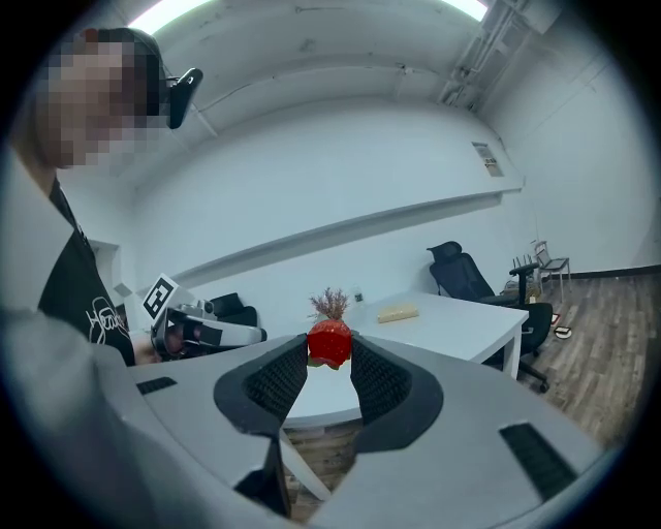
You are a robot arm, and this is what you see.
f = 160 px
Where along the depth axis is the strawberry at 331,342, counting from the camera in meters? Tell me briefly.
0.10 m from the camera.
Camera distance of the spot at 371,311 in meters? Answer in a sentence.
It's 1.09 m away.
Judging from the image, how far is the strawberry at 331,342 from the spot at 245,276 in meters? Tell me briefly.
roughly 1.44 m
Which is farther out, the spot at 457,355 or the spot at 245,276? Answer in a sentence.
The spot at 245,276 is the farther one.
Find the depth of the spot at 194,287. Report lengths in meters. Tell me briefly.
Close to 1.30 m.
